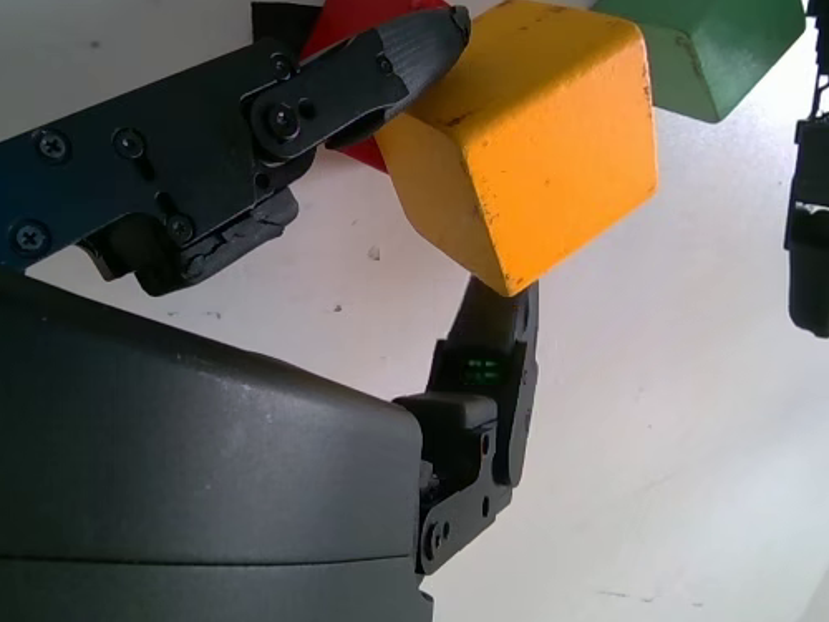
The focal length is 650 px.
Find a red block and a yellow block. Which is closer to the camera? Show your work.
Red block: pixel (362, 2), depth ≈ 17.5 cm
Yellow block: pixel (524, 153), depth ≈ 12.8 cm
Comparison: 12.8 < 17.5
Closer: yellow block
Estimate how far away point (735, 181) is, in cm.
31.3
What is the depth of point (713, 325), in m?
0.356
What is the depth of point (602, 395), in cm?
33.9
